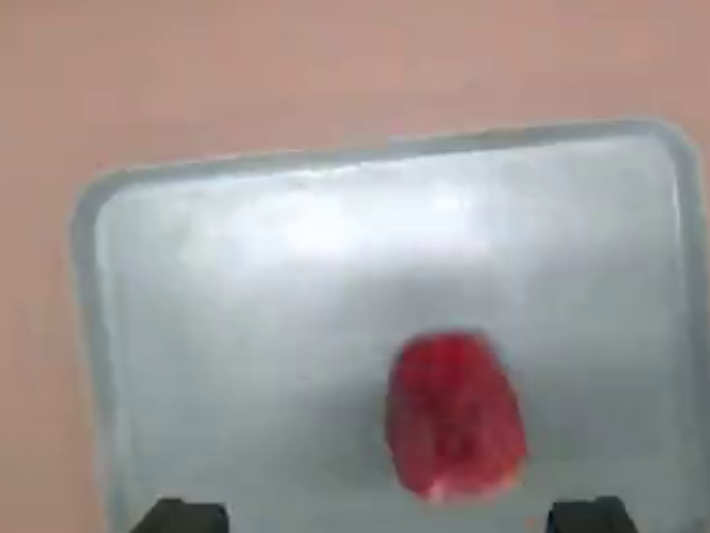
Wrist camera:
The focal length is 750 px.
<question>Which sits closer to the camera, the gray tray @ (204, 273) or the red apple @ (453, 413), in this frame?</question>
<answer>That's the red apple.</answer>
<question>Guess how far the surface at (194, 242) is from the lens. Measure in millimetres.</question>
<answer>Close to 428 mm.</answer>
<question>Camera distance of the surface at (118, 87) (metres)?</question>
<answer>Estimated at 0.428 m.</answer>
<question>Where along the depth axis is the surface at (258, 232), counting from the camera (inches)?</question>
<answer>I'd say 16.7 in.</answer>
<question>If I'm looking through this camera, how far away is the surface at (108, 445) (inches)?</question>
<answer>It's about 17.3 in away.</answer>
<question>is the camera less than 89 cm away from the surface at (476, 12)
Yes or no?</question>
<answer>yes</answer>
